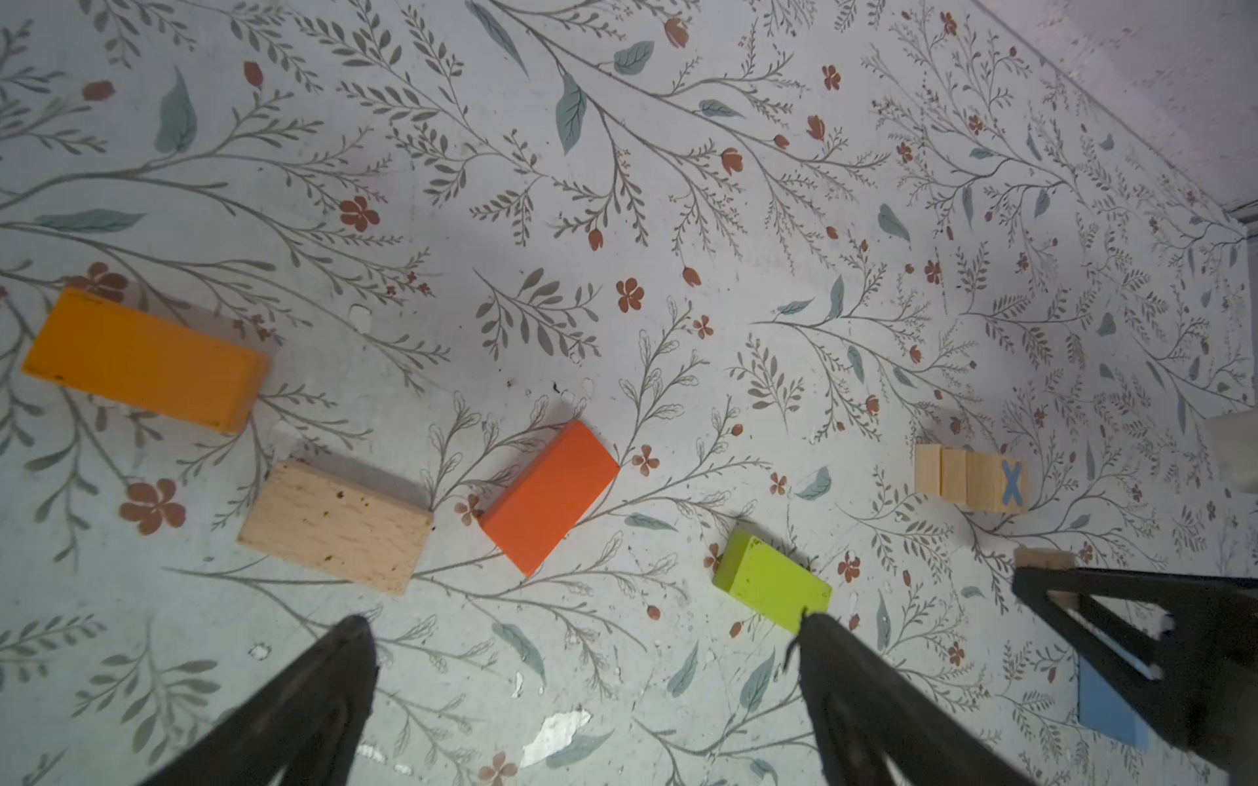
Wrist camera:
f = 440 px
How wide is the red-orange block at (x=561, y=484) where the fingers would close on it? 3.1 cm
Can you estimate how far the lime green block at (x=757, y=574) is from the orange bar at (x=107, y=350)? 27.3 cm
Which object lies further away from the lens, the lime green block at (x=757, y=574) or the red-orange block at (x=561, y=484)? the lime green block
